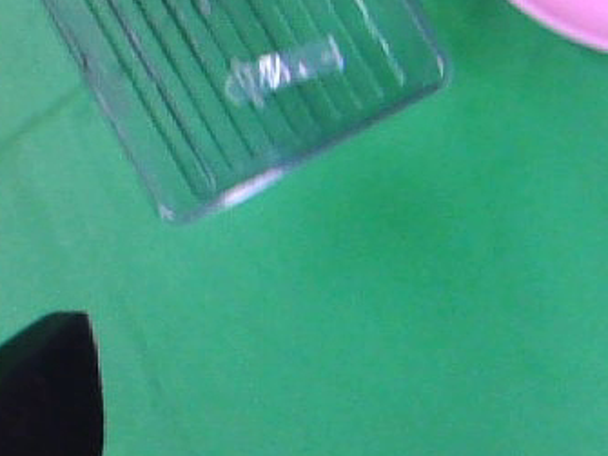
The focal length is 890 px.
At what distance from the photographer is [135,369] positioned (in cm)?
41.8

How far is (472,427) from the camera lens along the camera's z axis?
0.404 metres

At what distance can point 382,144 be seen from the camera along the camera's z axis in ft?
1.330

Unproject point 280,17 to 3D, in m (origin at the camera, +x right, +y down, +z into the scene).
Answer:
(-0.011, -0.097, 0.408)

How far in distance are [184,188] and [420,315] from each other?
121 mm

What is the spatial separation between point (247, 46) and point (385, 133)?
7.5 cm

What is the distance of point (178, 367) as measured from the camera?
1.365 ft

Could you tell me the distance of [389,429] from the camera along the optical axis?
1.336 feet

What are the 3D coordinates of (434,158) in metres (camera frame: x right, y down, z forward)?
(0.059, -0.031, 0.403)

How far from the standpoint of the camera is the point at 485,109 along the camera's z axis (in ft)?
1.313

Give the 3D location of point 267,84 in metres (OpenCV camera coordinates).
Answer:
(-0.017, -0.065, 0.409)

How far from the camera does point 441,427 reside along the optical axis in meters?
0.405

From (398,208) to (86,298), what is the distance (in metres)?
0.145

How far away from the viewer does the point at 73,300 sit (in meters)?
0.420

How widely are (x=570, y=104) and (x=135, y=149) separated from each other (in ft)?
0.655

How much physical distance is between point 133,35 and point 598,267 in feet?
0.776

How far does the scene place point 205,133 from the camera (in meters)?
0.412

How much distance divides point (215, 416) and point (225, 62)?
0.158 metres
